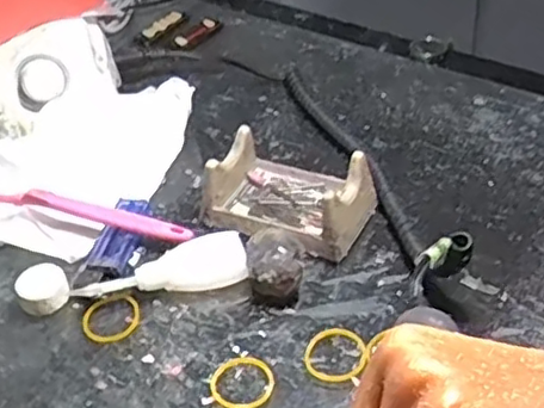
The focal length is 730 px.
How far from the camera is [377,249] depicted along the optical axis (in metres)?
0.446

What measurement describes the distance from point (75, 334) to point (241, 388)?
0.104 m

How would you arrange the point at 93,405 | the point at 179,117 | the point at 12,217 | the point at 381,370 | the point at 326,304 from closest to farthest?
the point at 381,370 < the point at 93,405 < the point at 326,304 < the point at 12,217 < the point at 179,117

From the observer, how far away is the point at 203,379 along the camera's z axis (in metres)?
0.383

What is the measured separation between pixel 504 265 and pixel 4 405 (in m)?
0.286

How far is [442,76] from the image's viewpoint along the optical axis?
0.588 metres

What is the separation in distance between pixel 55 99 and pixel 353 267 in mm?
248

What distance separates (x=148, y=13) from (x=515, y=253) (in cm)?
44.9

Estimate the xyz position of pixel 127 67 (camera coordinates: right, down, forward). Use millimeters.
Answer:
(-118, -111, 599)

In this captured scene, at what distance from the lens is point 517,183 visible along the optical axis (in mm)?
484

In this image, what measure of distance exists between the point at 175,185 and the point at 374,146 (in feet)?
0.470

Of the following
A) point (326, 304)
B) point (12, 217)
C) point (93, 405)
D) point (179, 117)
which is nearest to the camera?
point (93, 405)

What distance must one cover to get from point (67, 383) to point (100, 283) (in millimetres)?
61

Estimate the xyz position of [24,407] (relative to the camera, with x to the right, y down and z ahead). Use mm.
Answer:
(-127, 105, 378)

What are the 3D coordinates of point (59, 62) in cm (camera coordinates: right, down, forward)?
(-15.5, -10.3, 53.4)

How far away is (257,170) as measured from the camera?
1.633 ft

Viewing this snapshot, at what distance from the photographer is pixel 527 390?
6.95 inches

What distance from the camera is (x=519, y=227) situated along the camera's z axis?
1.485 feet

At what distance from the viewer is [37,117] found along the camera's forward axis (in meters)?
0.526

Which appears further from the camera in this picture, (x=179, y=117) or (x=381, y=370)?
(x=179, y=117)

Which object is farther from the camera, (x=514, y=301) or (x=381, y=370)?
(x=514, y=301)

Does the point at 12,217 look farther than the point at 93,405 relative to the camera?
Yes

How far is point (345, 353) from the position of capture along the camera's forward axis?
0.388 metres
